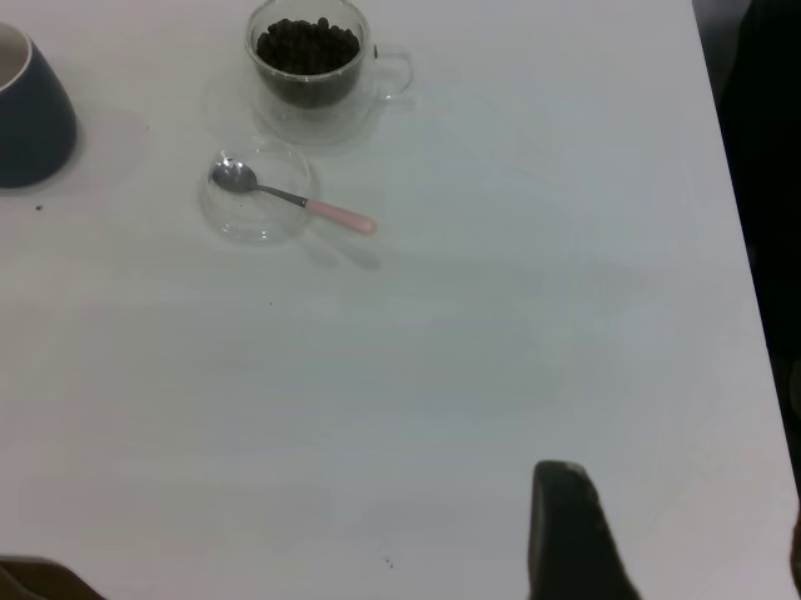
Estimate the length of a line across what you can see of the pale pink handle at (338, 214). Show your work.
True size ≈ 5.5 cm
Edges: (307, 201), (375, 229)
Apparent size = sqrt((375 - 307)^2 + (229 - 201)^2) = 74 px
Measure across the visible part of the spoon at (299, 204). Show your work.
True size ≈ 12.6 cm
Edges: (213, 167), (367, 234)
Apparent size = sqrt((367 - 213)^2 + (234 - 167)^2) = 168 px
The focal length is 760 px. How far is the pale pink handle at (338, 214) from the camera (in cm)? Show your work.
Depth = focal length * true size / apparent size = 760 * 5.5 / 74 = 56.5 cm
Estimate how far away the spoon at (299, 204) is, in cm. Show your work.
Depth = focal length * true size / apparent size = 760 * 12.6 / 168 = 57.0 cm
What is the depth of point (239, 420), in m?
0.47
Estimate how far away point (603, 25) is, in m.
0.65
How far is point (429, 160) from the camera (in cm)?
57.7
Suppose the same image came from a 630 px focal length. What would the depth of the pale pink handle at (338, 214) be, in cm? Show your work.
Depth = focal length * true size / apparent size = 630 * 5.5 / 74 = 46.8 cm
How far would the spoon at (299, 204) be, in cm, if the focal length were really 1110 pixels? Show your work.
Depth = focal length * true size / apparent size = 1110 * 12.6 / 168 = 83.2 cm
